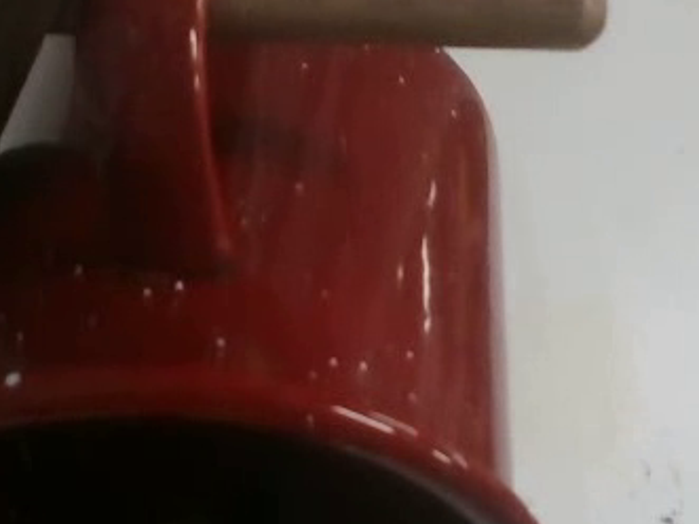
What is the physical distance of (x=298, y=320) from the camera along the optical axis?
15.2cm

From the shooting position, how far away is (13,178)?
0.173m

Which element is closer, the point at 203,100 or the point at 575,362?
the point at 203,100

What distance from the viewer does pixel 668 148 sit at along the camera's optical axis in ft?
1.357

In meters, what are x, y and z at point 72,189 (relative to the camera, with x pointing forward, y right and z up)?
(0.164, -0.036, 0.009)

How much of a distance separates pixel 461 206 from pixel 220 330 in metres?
0.051

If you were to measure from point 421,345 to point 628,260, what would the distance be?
9.08 inches

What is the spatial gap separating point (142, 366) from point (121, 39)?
3.7 cm

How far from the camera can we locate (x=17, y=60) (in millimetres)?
153

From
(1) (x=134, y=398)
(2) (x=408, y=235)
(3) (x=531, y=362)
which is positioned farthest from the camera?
(3) (x=531, y=362)

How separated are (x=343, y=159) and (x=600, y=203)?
227 mm

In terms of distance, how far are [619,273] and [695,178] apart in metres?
0.059

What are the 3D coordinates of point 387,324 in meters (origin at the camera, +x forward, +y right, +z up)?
(0.157, 0.005, -0.008)

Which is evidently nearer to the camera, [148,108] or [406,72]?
[148,108]

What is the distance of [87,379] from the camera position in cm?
14.2

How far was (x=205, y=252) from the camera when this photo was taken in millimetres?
152

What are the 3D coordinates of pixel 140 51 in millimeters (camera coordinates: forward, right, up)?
(143, -23, 24)

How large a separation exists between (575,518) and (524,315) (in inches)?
2.23

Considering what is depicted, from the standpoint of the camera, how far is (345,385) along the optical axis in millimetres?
148

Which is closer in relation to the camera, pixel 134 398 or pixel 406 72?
pixel 134 398

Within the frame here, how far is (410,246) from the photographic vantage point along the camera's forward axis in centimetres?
16.9

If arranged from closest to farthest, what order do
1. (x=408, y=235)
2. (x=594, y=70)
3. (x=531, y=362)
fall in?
(x=408, y=235) < (x=531, y=362) < (x=594, y=70)

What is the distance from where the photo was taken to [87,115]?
0.497 feet
